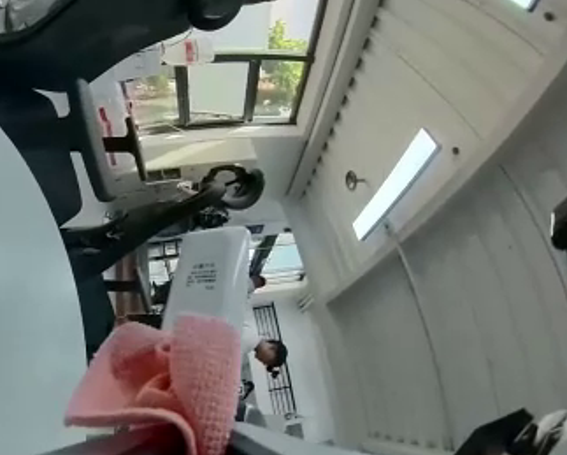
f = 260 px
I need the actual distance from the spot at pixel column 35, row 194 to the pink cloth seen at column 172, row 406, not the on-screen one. 0.34 m
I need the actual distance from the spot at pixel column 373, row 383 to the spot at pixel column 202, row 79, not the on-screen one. 4.33 m
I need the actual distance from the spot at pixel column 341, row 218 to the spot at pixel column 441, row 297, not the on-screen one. 1.80 m
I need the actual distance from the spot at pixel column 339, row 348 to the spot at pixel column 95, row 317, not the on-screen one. 3.48 m
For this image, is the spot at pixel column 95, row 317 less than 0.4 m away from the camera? No
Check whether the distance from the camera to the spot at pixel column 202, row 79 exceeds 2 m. Yes
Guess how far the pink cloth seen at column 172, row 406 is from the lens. 0.07 m
